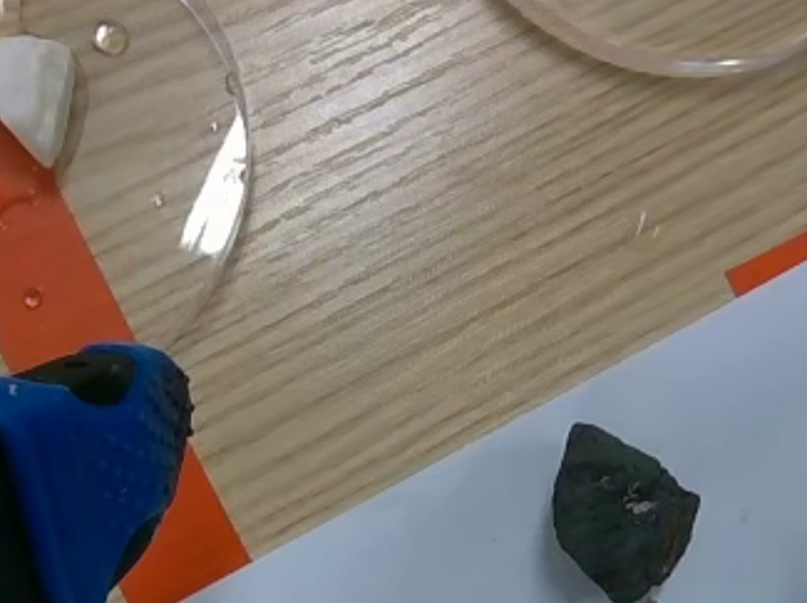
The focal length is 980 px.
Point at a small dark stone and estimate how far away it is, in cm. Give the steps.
Pixel: (619, 512)
Edge pixels: (561, 467), (674, 564)
Size in pixels = sqrt((674 - 561)**2 + (564 - 467)**2) = 149 px
Actual size ~ 2.4 cm
Depth = focal length * actual size / size in pixels = 980 * 2.4 / 149 = 15.8 cm
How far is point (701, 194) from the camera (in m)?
0.178
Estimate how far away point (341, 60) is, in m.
0.173
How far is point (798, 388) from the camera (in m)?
0.174
